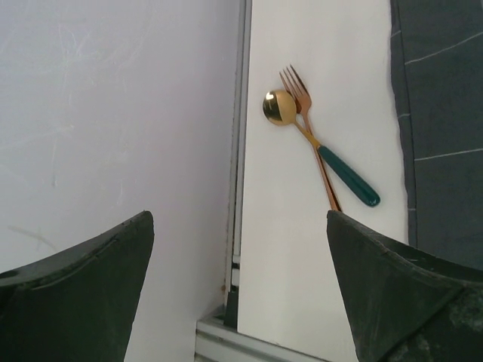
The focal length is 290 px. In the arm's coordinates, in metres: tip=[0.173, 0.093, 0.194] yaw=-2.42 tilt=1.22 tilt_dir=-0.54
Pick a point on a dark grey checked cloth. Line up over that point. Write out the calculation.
Dark grey checked cloth: pixel (436, 37)
Where the gripper would land: (360, 231)
Offset right in the image ≈ 0.088 m
Offset up in the image ≈ 0.171 m
Image right, in the arm's axes = (cos(yaw), sin(yaw)) = (cos(-2.42), sin(-2.42)) = (-0.751, -0.661)
Image up, in the arm's axes = (-sin(yaw), cos(yaw)) = (0.661, -0.751)
Move = offset right × image right + offset up × image up = 0.088 × (-0.751, -0.661) + 0.171 × (0.661, -0.751) = (0.047, -0.187) m
New position = tip + move = (0.173, 0.093) + (0.047, -0.187) = (0.220, -0.094) m
Length of the move = √(0.047² + (-0.187)²) = 0.193 m
Lined up to begin with (within 0.02 m)? 0.193 ≥ 0.02, so no
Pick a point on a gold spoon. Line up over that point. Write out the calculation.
Gold spoon: pixel (279, 103)
Where the gripper would land: (360, 231)
Offset right in the image ≈ -0.072 m
Offset up in the image ≈ 0.153 m
Image right, in the arm's axes = (cos(yaw), sin(yaw)) = (cos(-2.42), sin(-2.42)) = (-0.751, -0.661)
Image up, in the arm's axes = (-sin(yaw), cos(yaw)) = (0.661, -0.751)
Move = offset right × image right + offset up × image up = -0.072 × (-0.751, -0.661) + 0.153 × (0.661, -0.751) = (0.155, -0.067) m
New position = tip + move = (0.173, 0.093) + (0.155, -0.067) = (0.328, 0.026) m
Length of the move = √(0.155² + (-0.067)²) = 0.169 m
Lined up to begin with (within 0.02 m)? 0.169 ≥ 0.02, so no
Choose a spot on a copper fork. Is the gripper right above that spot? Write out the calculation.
Copper fork: pixel (296, 87)
Where the gripper would land: (360, 231)
Offset right in the image ≈ -0.060 m
Offset up in the image ≈ 0.179 m
Image right, in the arm's axes = (cos(yaw), sin(yaw)) = (cos(-2.42), sin(-2.42)) = (-0.751, -0.661)
Image up, in the arm's axes = (-sin(yaw), cos(yaw)) = (0.661, -0.751)
Move = offset right × image right + offset up × image up = -0.060 × (-0.751, -0.661) + 0.179 × (0.661, -0.751) = (0.163, -0.095) m
New position = tip + move = (0.173, 0.093) + (0.163, -0.095) = (0.336, -0.002) m
Length of the move = √(0.163² + (-0.095)²) = 0.189 m
Lined up (within 0.02 m)? 0.189 ≥ 0.02, so no
